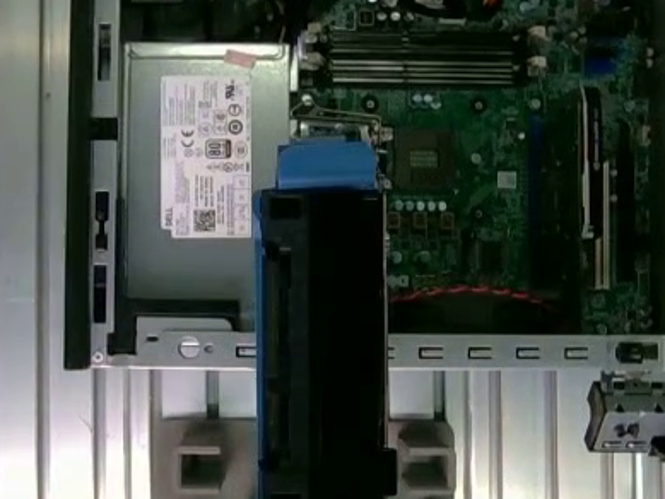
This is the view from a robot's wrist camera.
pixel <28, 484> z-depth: 44.8 cm
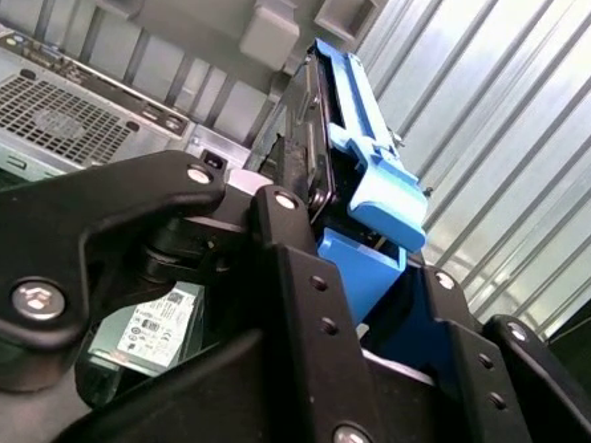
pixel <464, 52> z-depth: 44.9 cm
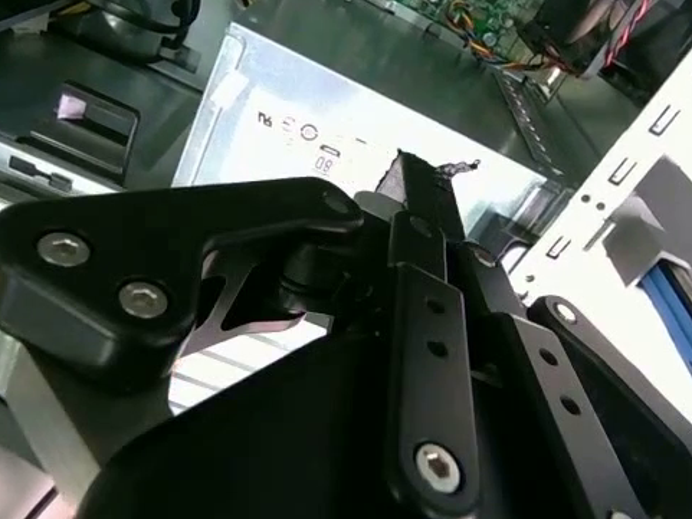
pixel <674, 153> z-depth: 36.4 cm
